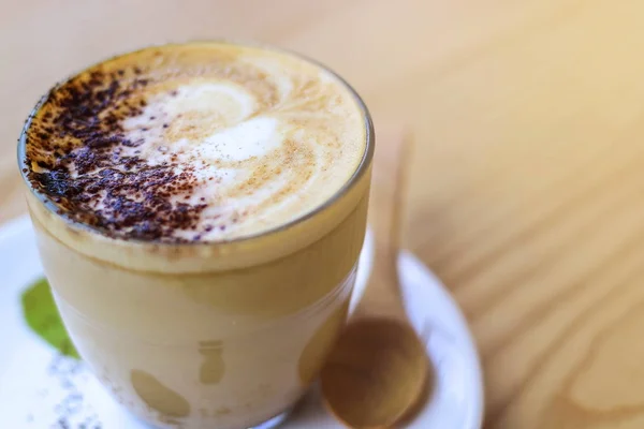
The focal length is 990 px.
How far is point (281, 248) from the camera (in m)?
0.212
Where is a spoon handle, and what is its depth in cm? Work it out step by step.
Pixel: (386, 225)
Endpoints: (380, 315), (393, 131)
Size in the image = √((393 − 380)² + (315 − 131)²) = 184 px
Physical size ≈ 6.1 cm
Distance = focal length × physical size / size in the image = 990 × 6.1 / 184 = 32.8 cm
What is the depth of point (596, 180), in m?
0.335
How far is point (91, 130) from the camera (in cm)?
24.5
